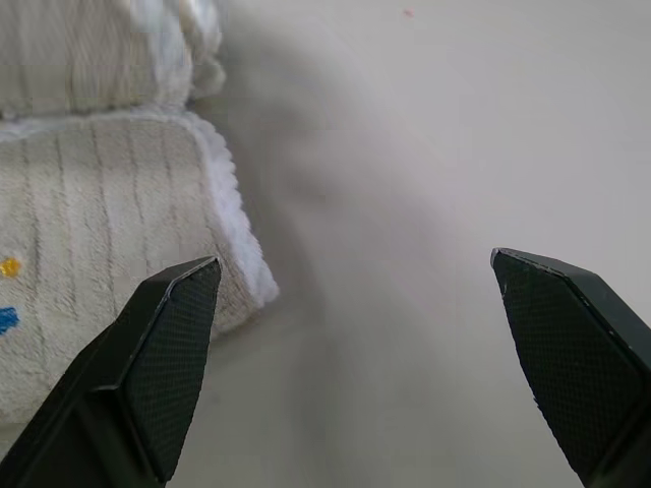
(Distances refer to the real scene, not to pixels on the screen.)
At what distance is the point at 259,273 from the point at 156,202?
0.050 m

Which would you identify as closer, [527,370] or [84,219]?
[527,370]

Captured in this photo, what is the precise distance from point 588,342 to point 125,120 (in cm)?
17.8

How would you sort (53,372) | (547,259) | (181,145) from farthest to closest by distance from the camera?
(181,145) > (53,372) > (547,259)

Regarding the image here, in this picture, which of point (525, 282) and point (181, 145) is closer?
point (525, 282)

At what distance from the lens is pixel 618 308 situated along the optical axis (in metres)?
0.066

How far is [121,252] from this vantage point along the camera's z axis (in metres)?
0.146

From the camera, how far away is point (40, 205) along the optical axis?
0.489 ft

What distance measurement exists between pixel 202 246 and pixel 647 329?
13.1 centimetres

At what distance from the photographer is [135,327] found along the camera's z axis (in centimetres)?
6.5

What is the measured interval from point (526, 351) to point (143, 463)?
77 millimetres

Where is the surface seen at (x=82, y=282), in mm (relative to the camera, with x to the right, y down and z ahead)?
(-83, 13, 139)

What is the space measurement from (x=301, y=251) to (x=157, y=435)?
0.106 m

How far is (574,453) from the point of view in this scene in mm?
70

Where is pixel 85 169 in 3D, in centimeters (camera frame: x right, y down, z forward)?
(-9.3, -3.0, 15.8)

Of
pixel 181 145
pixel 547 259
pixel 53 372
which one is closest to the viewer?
pixel 547 259

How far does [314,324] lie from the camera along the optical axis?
150 mm

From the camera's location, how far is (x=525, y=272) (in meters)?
0.086

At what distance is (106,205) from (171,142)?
0.038 m

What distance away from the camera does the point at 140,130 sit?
0.169 meters

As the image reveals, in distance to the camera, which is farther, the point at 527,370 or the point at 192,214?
the point at 192,214

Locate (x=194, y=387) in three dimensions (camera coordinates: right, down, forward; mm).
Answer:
(-26, 30, 82)

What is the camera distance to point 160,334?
0.067 metres
